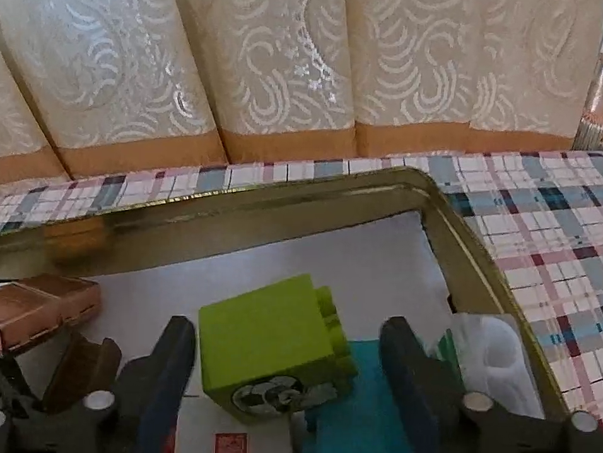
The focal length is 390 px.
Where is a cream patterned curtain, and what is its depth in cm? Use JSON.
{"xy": [219, 10], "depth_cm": 21.1}
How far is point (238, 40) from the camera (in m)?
0.225
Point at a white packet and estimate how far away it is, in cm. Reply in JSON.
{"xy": [490, 351], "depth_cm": 10.3}
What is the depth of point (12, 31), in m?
0.204
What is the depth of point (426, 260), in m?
0.188
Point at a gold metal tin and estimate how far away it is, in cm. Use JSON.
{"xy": [466, 236], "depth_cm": 15.3}
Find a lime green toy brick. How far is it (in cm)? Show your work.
Pixel: (269, 357)
Opposite edges: (200, 376), (342, 329)
Apparent span = sqrt((342 - 200)^2 + (376 - 329)^2) = 150 px
Actual span ≈ 4.3 cm
Depth = focal length * actual span / apparent span = 390 * 4.3 / 150 = 11.2 cm
